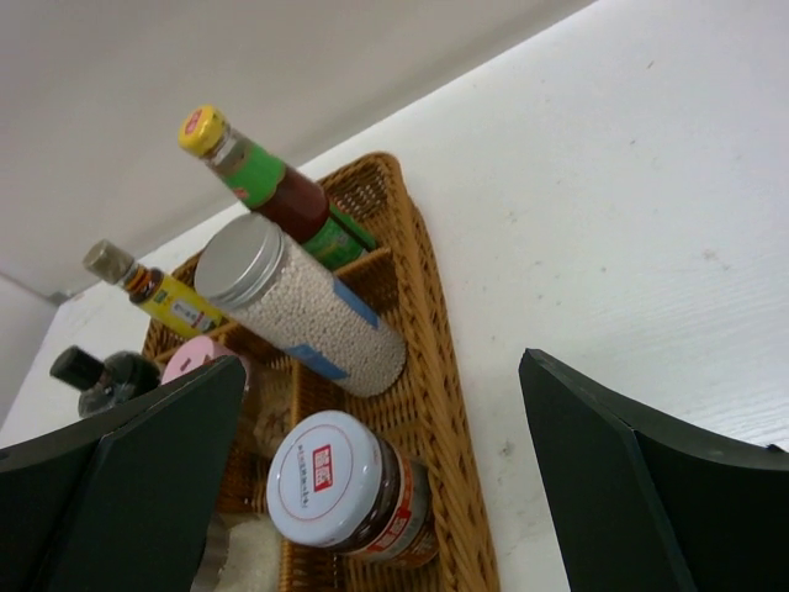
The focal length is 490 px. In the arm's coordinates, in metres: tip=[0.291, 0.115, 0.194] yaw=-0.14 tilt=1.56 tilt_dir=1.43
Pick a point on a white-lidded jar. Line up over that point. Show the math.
White-lidded jar: pixel (339, 487)
Spot straight below the gripper: (556, 508)
Error right in the image ≈ -0.067 m
Error up in the image ≈ -0.006 m, ignoring height (the point only appears above the landing spot because of the viewpoint)
Image right, in the arm's axes = (cos(yaw), sin(yaw)) = (cos(-0.14), sin(-0.14)) = (0.990, -0.140)
Image up, in the arm's axes = (-sin(yaw), cos(yaw)) = (0.140, 0.990)
Move = error right × image right + error up × image up = -0.067 × (0.990, -0.140) + (-0.006) × (0.140, 0.990) = (-0.067, 0.003) m
Target = tip + move = (0.291, 0.115) + (-0.067, 0.003) = (0.224, 0.118) m
Distance to move = √((-0.067)² + 0.003²) = 0.067 m
Lined up before moving (within 0.02 m)? 0.067 ≥ 0.02, so no
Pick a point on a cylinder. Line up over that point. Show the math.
Cylinder: pixel (308, 308)
Spot straight below the gripper: (556, 508)
Error right in the image ≈ -0.088 m
Error up in the image ≈ 0.098 m
Image right, in the arm's axes = (cos(yaw), sin(yaw)) = (cos(-0.14), sin(-0.14)) = (0.990, -0.140)
Image up, in the arm's axes = (-sin(yaw), cos(yaw)) = (0.140, 0.990)
Move = error right × image right + error up × image up = -0.088 × (0.990, -0.140) + 0.098 × (0.140, 0.990) = (-0.073, 0.109) m
Target = tip + move = (0.291, 0.115) + (-0.073, 0.109) = (0.218, 0.224) m
Distance to move = √((-0.073)² + 0.109²) = 0.131 m
Lined up before moving (within 0.02 m)? 0.131 ≥ 0.02, so no
